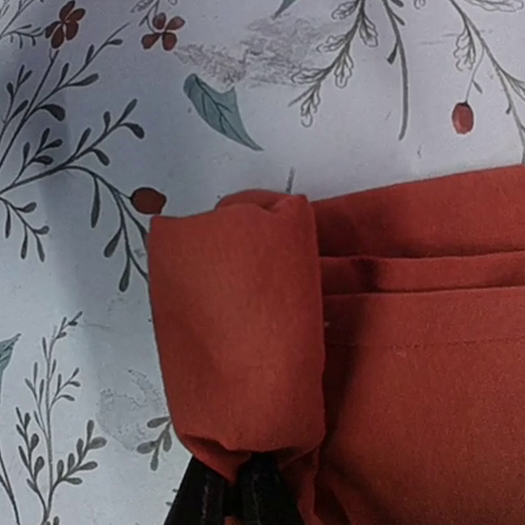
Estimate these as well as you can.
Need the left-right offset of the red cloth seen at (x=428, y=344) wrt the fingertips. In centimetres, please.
3.9 cm right
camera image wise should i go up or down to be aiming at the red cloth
up
